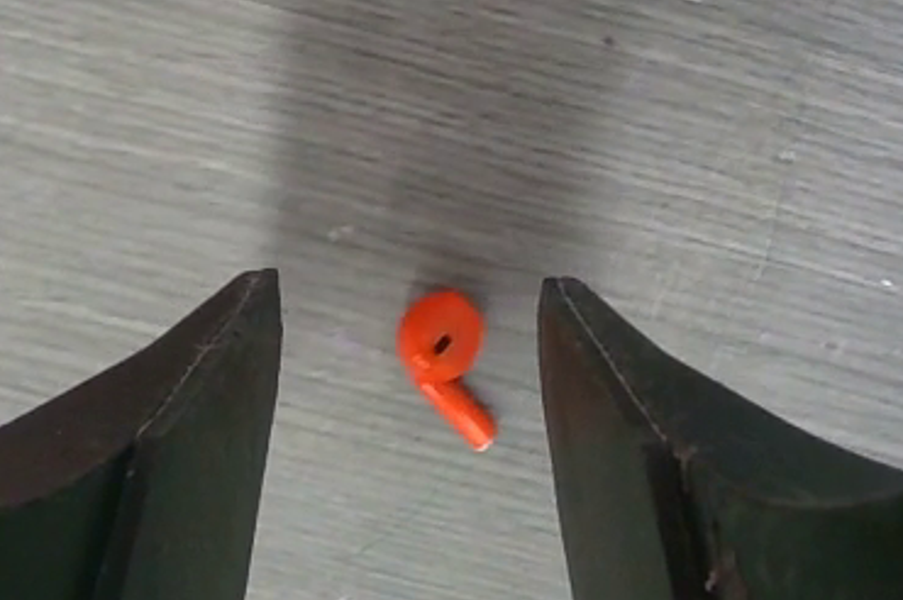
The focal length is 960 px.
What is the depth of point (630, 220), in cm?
17.5
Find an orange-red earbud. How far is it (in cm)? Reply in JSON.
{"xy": [442, 328], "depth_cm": 17.9}
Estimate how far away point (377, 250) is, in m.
0.181
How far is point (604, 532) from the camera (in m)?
0.099
